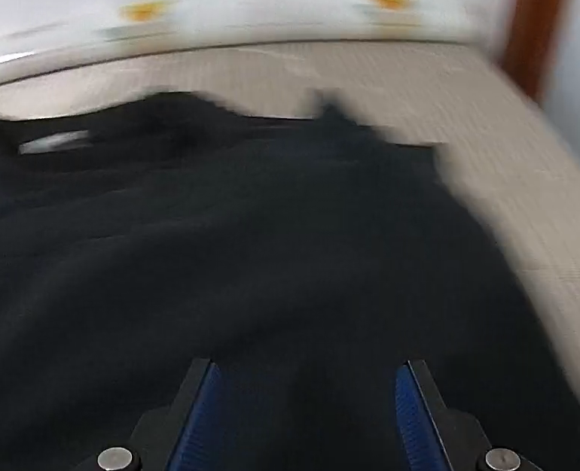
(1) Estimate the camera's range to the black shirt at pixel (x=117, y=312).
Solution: The black shirt at pixel (x=117, y=312) is at a depth of 20.4 cm.
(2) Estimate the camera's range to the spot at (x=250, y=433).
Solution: The spot at (x=250, y=433) is at a depth of 17.3 cm.
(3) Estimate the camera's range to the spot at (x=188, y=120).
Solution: The spot at (x=188, y=120) is at a depth of 29.6 cm.
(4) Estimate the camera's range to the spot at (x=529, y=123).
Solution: The spot at (x=529, y=123) is at a depth of 32.9 cm.
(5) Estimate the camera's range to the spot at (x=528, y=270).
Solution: The spot at (x=528, y=270) is at a depth of 23.1 cm.
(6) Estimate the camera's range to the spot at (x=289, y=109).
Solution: The spot at (x=289, y=109) is at a depth of 33.7 cm.
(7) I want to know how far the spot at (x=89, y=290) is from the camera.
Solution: The spot at (x=89, y=290) appears at a camera distance of 20.7 cm.
